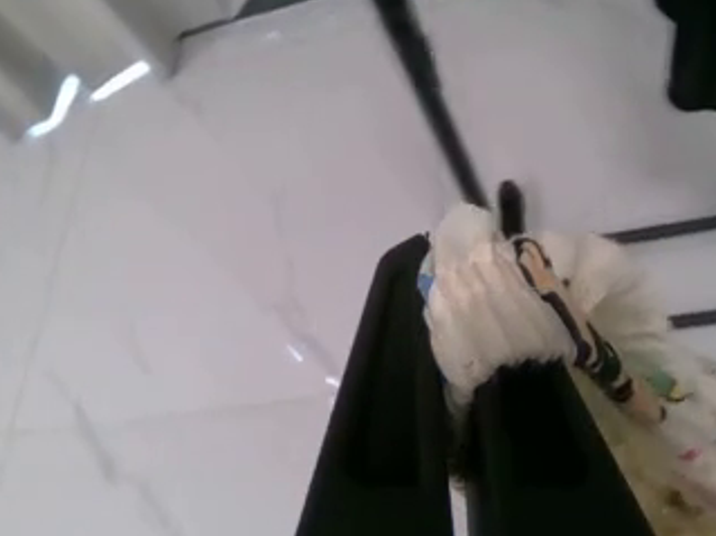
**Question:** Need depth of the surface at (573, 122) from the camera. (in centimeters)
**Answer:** That's 118.8 cm.

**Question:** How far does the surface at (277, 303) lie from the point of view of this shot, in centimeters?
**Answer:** The depth is 122.7 cm.

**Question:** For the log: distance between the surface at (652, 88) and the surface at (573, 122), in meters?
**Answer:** Estimated: 0.133 m.

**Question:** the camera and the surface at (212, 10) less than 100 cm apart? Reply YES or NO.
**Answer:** NO

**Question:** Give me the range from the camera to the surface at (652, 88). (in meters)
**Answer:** Roughly 1.164 m from the viewpoint.

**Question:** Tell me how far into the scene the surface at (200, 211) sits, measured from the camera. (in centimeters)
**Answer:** 139.6 cm.

